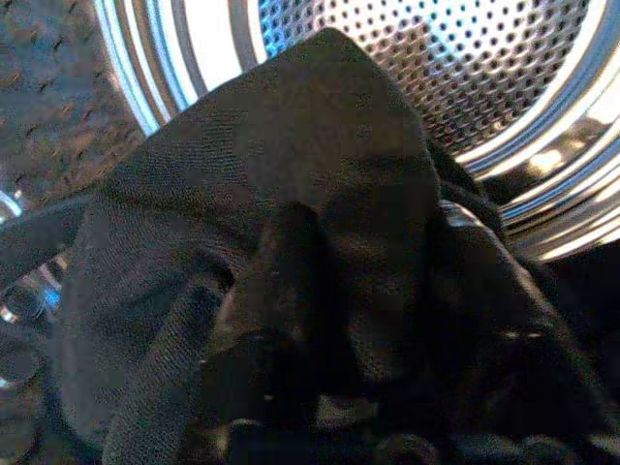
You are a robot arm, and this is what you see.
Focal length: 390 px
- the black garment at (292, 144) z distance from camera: 8.9 centimetres
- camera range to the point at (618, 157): 35.5 centimetres
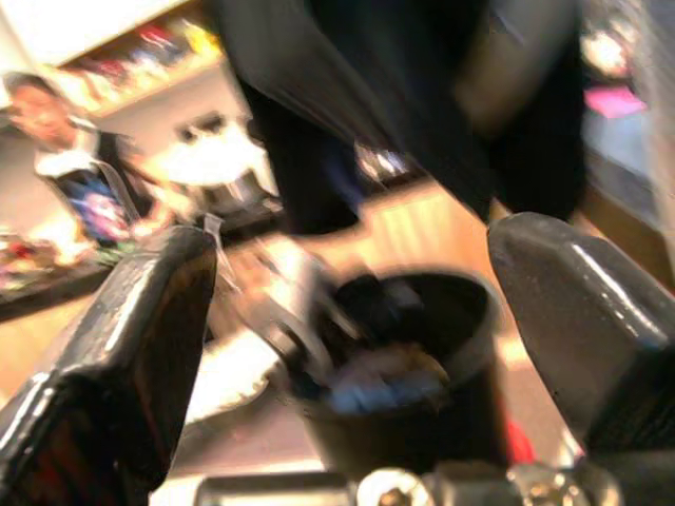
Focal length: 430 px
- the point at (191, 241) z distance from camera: 8.4 centimetres
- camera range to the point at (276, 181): 51.3 centimetres
